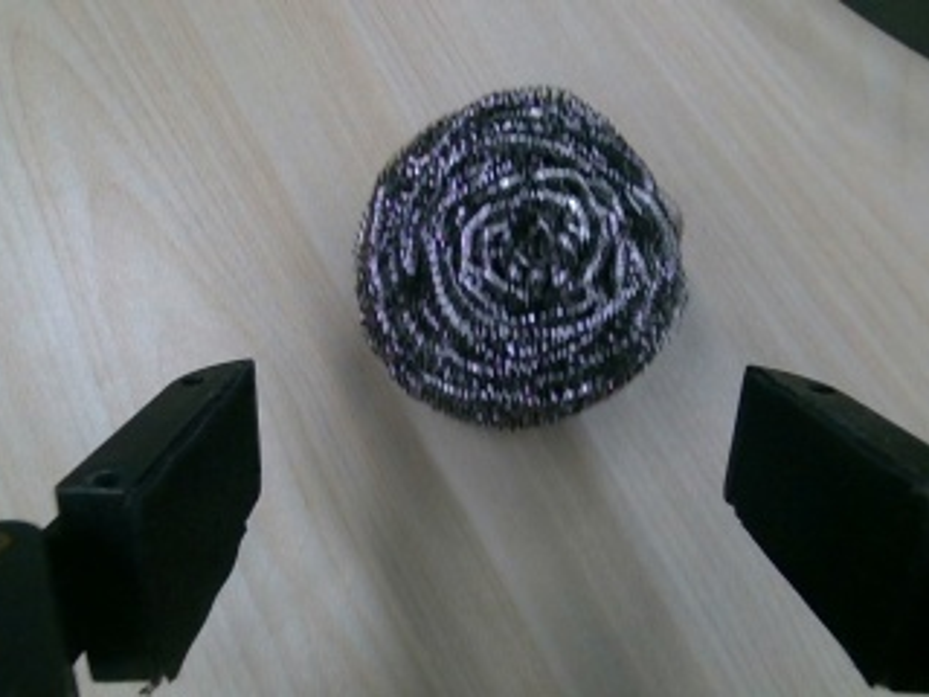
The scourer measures six centimetres across.
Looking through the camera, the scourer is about ten centimetres away.
